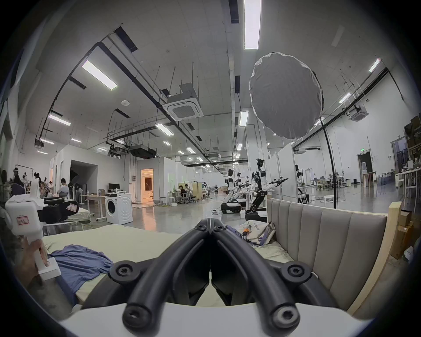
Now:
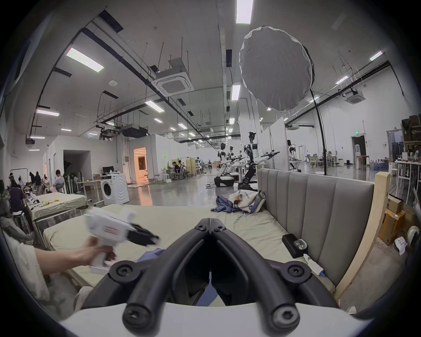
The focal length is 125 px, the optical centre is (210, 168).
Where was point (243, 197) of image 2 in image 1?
[252, 228]
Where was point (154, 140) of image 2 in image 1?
[162, 162]
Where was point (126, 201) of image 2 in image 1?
[129, 221]
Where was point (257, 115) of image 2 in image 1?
[265, 140]
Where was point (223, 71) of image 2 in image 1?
[232, 97]
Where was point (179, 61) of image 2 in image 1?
[190, 87]
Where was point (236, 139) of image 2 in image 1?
[244, 164]
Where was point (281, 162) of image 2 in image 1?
[290, 188]
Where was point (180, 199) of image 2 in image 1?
[184, 224]
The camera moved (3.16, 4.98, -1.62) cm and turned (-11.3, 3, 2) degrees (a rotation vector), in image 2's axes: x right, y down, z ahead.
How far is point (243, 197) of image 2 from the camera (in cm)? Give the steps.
In image 1: (252, 228)
Lens distortion: too large to triangulate
Depth by eye ≈ 110.7 cm
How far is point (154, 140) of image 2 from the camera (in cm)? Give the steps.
In image 1: (162, 162)
Lens distortion: too large to triangulate
Depth by eye ≈ 687.3 cm
